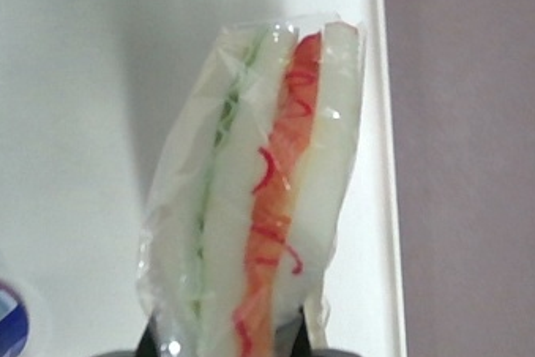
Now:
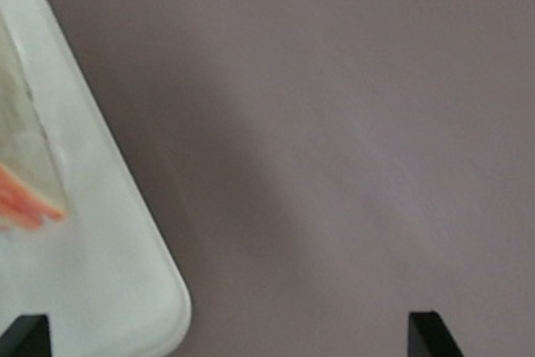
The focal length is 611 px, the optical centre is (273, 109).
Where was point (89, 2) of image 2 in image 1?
[425, 19]
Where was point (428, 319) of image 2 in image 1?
on the gripper
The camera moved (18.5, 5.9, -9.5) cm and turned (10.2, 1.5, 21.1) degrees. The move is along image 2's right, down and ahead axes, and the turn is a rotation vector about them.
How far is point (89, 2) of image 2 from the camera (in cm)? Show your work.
Same point in image 1: (425, 19)
Lens distortion: small
Corrected for the turn = (425, 19) rotated by (-10.2, -1.5, -21.1) degrees = (384, 82)
Shift in x = 384 - 89 = 295 px
Pixels from centre = 384 - 273 = 111 px
Depth = (focal length * move right - pixels from centre * move ahead) / shift = (611 * 18.5 - 111 * (-9.5)) / 295 = (11303.5 - (-1054.5)) / 295 = 12358 / 295 = 41.9 cm
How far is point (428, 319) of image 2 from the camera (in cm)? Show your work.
Same point in image 1: it moves with the camera, so can't triangulate
Estimated depth ≈ 13.0 cm
